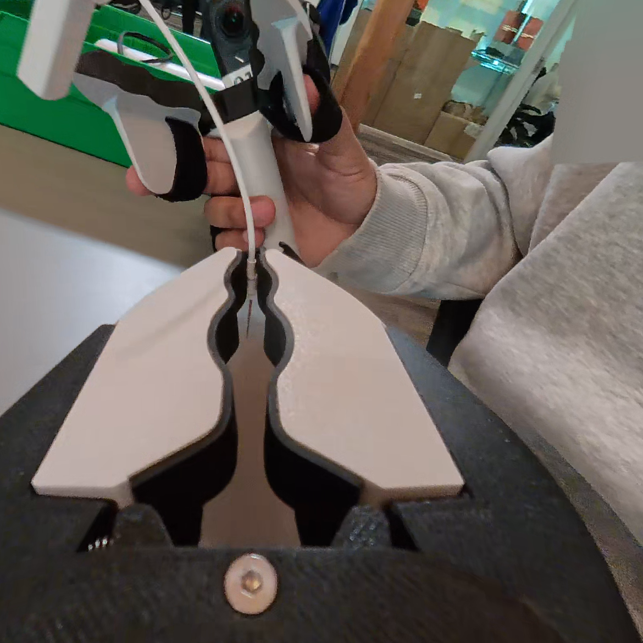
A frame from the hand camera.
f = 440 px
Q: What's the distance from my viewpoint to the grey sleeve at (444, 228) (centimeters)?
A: approx. 33.8 cm
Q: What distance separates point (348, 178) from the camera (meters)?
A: approx. 0.281 m
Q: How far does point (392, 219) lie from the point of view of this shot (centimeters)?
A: approx. 31.1 cm
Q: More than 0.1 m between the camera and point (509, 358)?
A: yes
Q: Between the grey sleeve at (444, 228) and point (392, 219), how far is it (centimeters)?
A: approx. 4.9 cm
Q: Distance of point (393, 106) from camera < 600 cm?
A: yes
